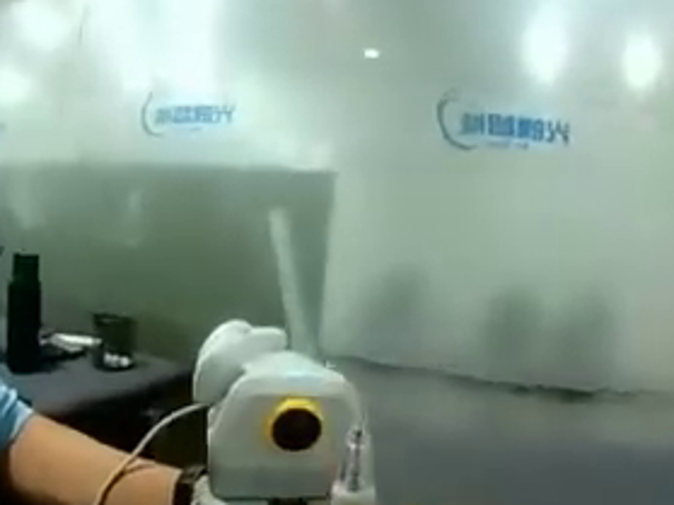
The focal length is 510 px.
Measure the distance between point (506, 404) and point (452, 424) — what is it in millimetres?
106

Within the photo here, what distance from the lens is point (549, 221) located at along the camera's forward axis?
85.9 centimetres

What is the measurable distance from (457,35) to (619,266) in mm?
530

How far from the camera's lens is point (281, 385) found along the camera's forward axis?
0.218 m

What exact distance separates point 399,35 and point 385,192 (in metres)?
0.318

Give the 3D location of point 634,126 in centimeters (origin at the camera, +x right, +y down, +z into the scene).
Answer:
(54.4, -24.2, 81.6)

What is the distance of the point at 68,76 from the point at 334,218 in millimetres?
838

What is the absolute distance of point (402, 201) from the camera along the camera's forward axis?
3.066 ft

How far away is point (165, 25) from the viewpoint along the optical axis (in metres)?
1.088

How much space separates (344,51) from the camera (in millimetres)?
970

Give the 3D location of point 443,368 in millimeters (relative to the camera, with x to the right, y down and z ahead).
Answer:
(194, 211, 909)

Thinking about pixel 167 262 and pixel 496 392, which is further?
pixel 167 262

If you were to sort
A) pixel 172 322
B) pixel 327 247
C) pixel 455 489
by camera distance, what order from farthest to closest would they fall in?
pixel 172 322, pixel 327 247, pixel 455 489

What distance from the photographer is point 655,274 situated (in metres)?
0.801

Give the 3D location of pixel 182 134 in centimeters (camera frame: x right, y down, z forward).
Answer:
(-33.7, -26.0, 106.5)

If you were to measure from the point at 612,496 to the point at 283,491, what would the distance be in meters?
0.531

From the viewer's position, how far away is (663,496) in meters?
0.526

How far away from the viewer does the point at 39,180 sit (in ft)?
3.903

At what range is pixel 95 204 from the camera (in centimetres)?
113.0

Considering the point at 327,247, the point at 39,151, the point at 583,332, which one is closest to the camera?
the point at 583,332

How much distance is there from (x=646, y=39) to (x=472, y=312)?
646mm

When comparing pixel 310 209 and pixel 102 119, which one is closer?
pixel 310 209

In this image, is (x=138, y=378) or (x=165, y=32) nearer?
(x=138, y=378)
